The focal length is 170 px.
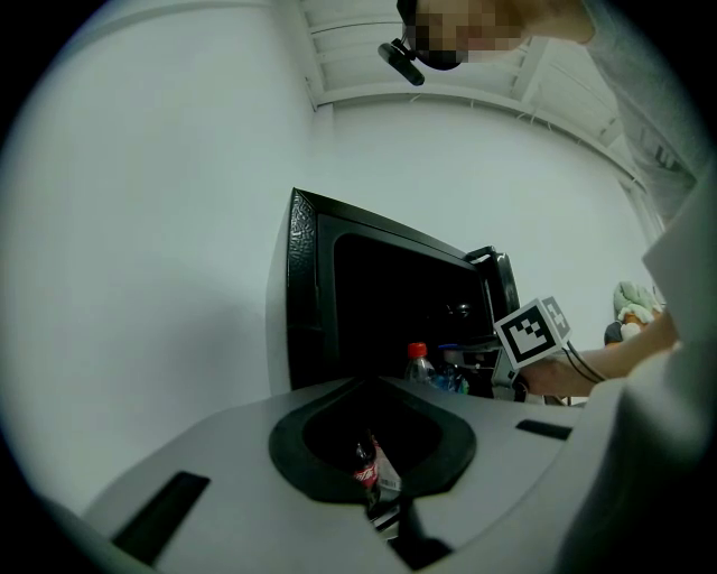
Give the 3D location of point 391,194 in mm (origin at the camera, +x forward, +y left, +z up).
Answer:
(824, -166, 499)

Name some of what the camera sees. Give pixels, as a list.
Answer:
- red label (368, 473)

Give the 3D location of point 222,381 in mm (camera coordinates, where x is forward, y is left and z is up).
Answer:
(267, 286, -195)

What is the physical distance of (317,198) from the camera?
0.128 m

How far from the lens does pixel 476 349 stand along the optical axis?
0.714 feet

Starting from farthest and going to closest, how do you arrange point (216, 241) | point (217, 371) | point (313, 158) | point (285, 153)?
point (313, 158), point (285, 153), point (216, 241), point (217, 371)

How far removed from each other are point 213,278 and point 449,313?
1.597 feet

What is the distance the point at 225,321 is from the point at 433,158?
127.6 centimetres

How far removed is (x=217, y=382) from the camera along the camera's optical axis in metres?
0.256

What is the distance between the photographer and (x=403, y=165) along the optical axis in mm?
858

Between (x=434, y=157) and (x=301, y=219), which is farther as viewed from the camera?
(x=434, y=157)

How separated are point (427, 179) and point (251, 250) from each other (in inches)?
37.11

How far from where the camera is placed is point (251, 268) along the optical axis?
0.410m

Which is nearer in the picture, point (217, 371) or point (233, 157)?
point (217, 371)

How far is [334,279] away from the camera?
12.8 cm

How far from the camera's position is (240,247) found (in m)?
0.372

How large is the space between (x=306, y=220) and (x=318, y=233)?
0.014m

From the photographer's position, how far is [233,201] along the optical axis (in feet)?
1.125
